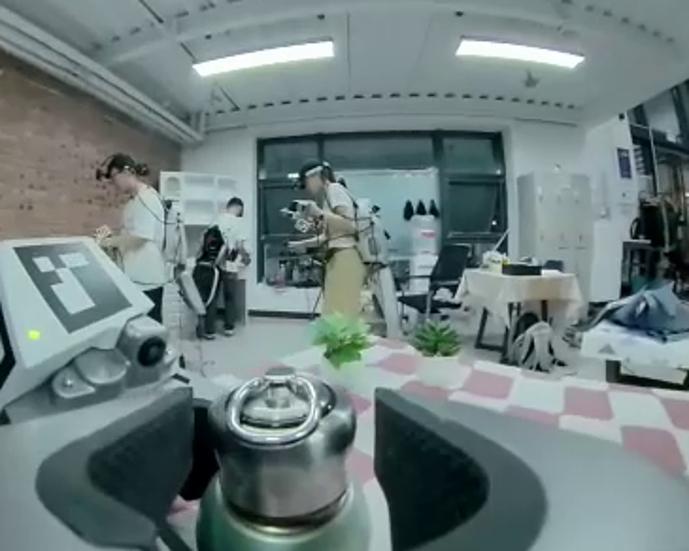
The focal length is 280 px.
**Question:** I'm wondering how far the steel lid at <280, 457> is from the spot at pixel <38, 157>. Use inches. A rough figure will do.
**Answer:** 113 in.

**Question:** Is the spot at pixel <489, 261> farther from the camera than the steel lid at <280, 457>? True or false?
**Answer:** True.

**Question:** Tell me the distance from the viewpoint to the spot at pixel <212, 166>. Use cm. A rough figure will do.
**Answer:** 357 cm.

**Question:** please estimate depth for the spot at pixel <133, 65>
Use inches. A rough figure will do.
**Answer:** 74 in.

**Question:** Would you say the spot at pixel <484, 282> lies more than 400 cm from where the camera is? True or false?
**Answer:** False.

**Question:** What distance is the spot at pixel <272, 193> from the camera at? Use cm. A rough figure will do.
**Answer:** 393 cm.

